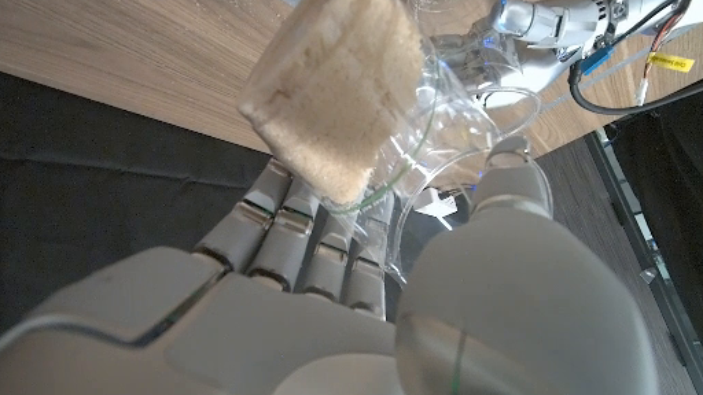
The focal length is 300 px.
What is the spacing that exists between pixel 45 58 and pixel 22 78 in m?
0.059

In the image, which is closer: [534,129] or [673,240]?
[534,129]

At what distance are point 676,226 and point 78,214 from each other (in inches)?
60.58

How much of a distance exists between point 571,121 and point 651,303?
120.1 centimetres

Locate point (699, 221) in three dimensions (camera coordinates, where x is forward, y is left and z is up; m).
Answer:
(0.911, -1.061, -0.070)

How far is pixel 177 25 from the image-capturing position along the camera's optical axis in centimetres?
36.0

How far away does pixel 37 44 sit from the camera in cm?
35.5

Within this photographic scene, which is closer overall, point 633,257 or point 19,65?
point 19,65

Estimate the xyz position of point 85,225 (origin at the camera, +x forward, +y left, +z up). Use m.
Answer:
(0.374, 0.322, -0.033)

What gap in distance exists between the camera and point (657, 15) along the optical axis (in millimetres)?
217

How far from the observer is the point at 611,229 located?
142.7 cm

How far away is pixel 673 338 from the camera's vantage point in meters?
1.215

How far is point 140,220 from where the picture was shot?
1.350 feet

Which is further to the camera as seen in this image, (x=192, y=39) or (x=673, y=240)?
(x=673, y=240)

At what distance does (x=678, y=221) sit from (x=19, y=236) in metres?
1.577

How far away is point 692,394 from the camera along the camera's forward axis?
118.7 centimetres

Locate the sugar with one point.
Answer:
(330, 91)

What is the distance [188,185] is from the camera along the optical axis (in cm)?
47.1
